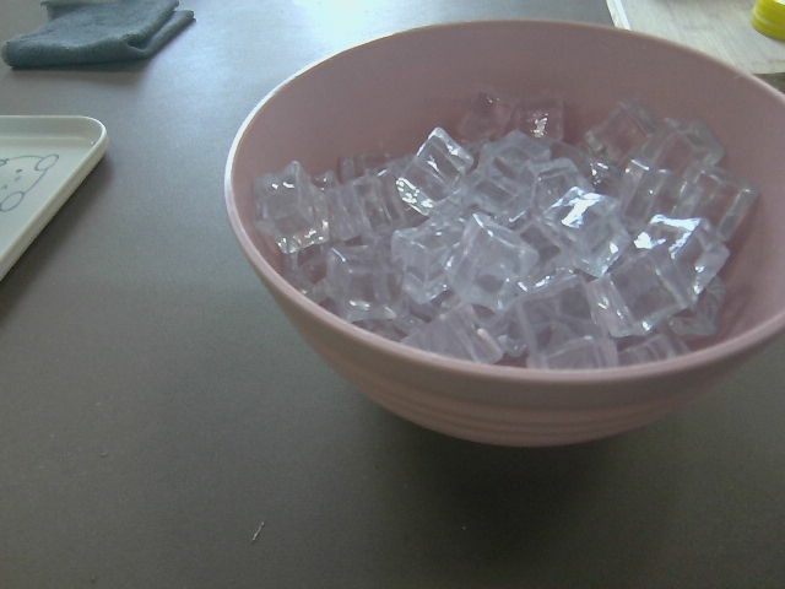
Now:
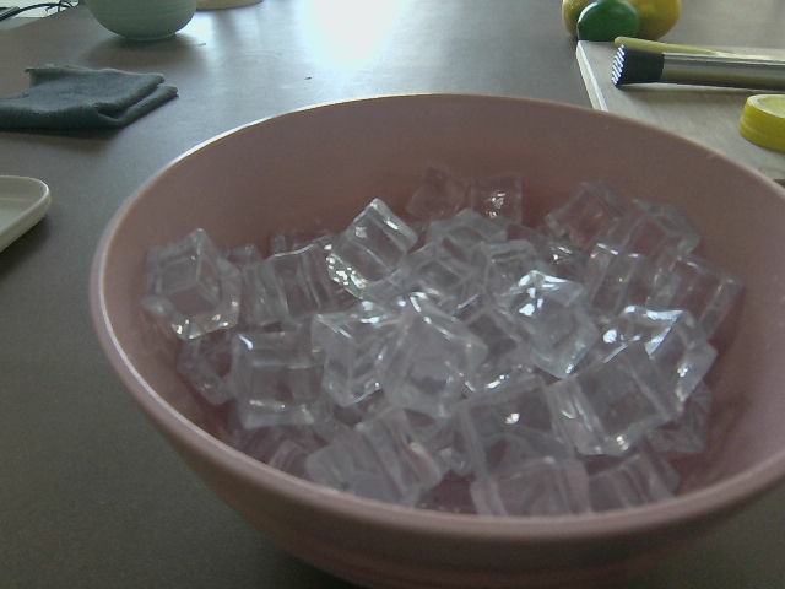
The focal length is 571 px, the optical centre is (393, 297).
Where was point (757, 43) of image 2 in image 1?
out of view
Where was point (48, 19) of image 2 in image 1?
out of view
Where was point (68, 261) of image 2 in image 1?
[138, 194]
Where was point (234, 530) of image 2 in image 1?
[336, 403]
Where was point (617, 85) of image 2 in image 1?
out of view
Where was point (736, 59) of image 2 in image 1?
out of view
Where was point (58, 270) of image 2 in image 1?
[131, 202]
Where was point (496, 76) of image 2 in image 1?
out of view
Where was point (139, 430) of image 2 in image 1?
[240, 332]
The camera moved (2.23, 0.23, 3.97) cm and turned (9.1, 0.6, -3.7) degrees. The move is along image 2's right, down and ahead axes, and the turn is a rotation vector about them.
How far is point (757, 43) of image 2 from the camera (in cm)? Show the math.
Same point in image 1: out of view, so can't triangulate
Depth by eye ≈ 67.3 cm
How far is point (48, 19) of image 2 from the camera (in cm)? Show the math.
Same point in image 1: out of view, so can't triangulate
Depth by eye ≈ 77.3 cm
